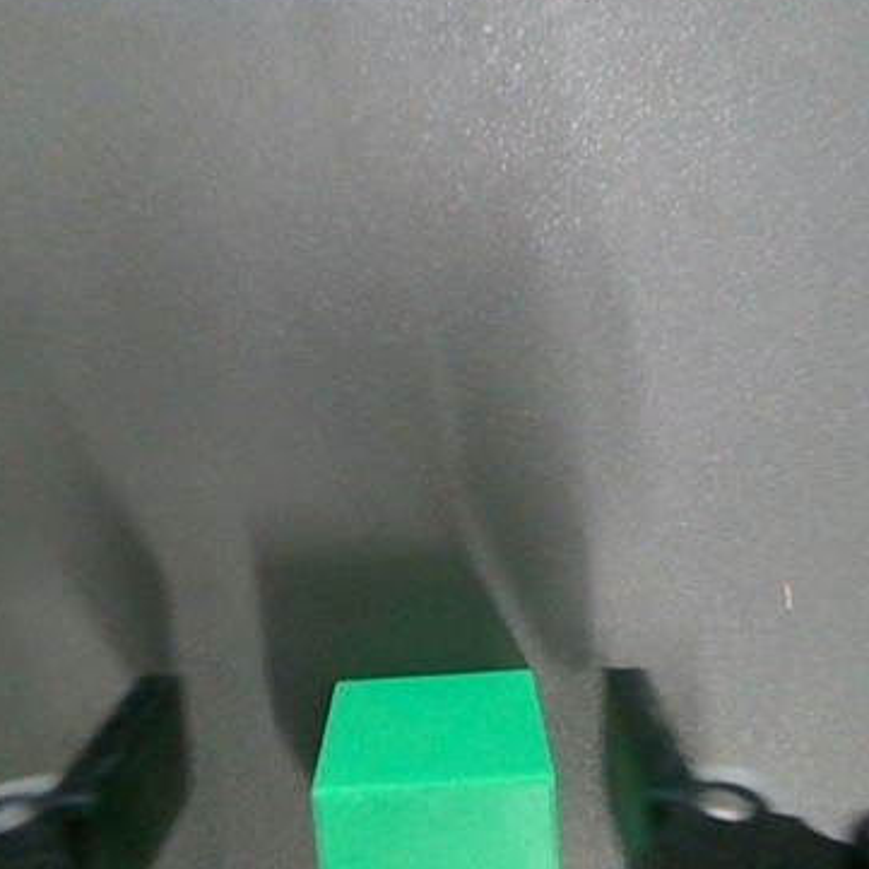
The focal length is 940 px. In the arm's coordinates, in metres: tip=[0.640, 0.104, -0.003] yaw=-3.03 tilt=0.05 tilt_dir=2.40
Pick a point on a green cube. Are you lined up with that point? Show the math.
Green cube: pixel (429, 805)
Going straight down, the gripper lands at: (396, 750)
Error right in the picture ≈ 0.006 m
Error up in the picture ≈ 0.010 m, after correcting for the viewing angle (in raw pixels, the point is below the landing spot)
Picture right, in the arm's axes = (cos(yaw), sin(yaw)) = (cos(-3.03), sin(-3.03)) = (-0.994, -0.111)
Picture up, in the arm's axes = (-sin(yaw), cos(yaw)) = (0.111, -0.994)
Move = error right × picture right + error up × picture up = 0.006 × (-0.994, -0.111) + 0.010 × (0.111, -0.994) = (-0.005, -0.011) m
Target = tip + move = (0.640, 0.104) + (-0.005, -0.011) = (0.635, 0.093) m
Distance to move = √((-0.005)² + (-0.011)²) = 0.012 m
Lined up (within 0.02 m)? 0.012 < 0.02, so yes
